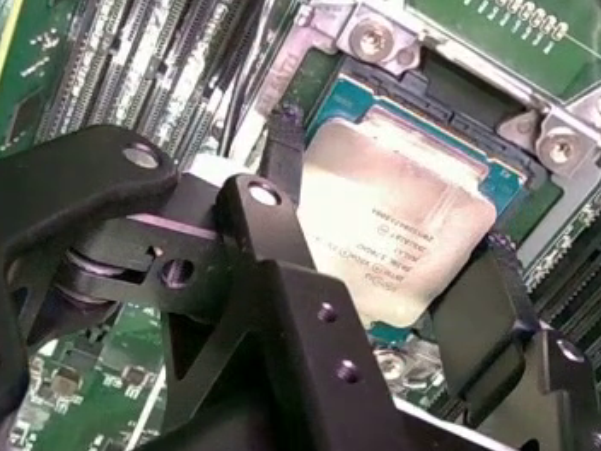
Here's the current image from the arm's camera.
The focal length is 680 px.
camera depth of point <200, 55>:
14 centimetres
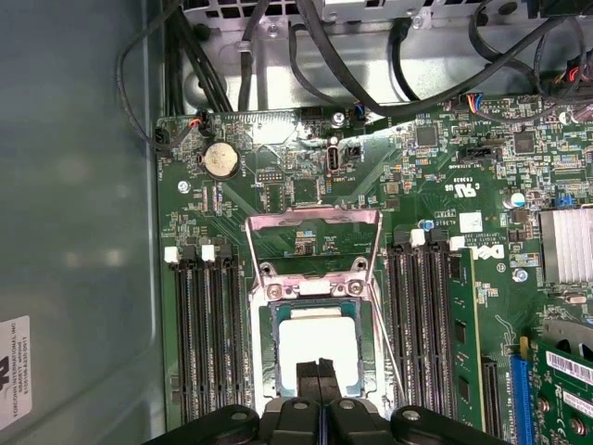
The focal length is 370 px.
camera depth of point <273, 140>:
22 centimetres
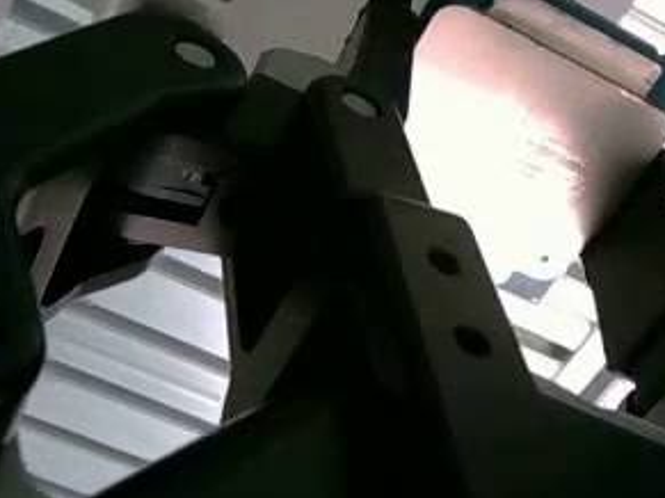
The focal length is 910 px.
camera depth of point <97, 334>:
40 centimetres
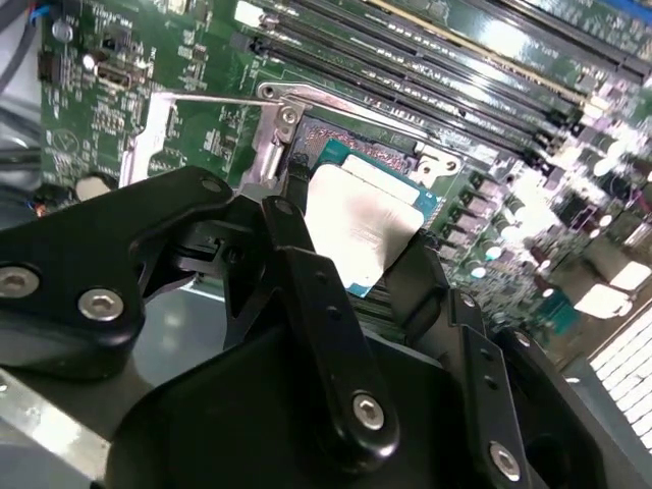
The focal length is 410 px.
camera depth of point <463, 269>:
23 centimetres
